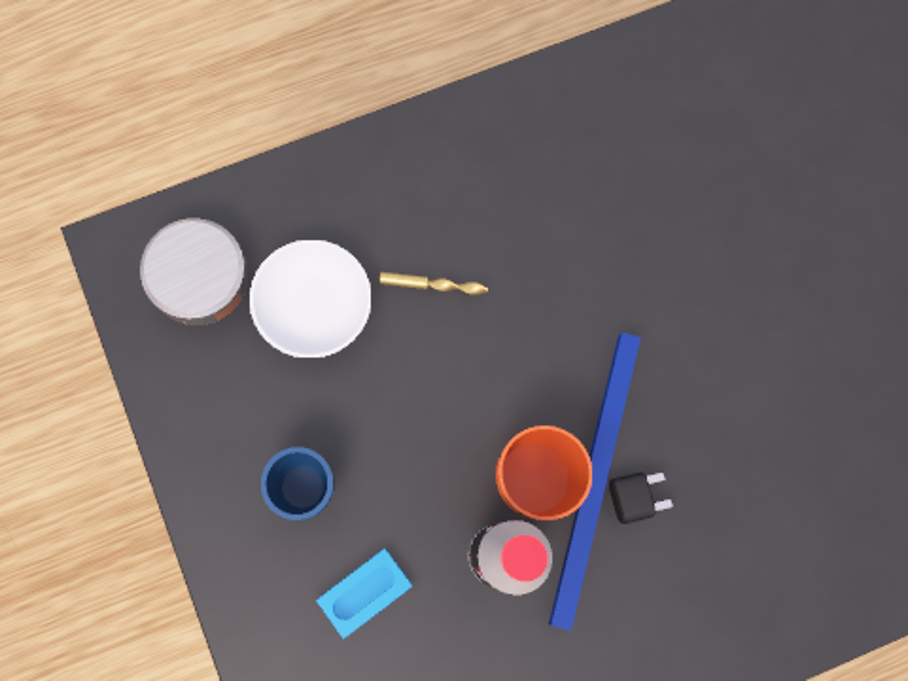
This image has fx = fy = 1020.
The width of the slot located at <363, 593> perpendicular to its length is 0.018 m.
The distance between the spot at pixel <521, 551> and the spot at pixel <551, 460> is 0.174 m.
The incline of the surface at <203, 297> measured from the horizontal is 1°.
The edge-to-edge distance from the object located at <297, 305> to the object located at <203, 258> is 0.008 m.
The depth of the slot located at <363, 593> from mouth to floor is 0.008 m.
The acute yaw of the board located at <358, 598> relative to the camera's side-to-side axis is 37°.
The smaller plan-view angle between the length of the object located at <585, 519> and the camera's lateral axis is 75°.
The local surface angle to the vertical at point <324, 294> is 90°.
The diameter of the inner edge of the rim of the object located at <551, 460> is 0.066 m.
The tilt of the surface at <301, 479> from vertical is 89°.
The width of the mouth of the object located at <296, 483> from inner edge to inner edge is 0.047 m.
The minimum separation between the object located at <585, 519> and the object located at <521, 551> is 0.025 m.
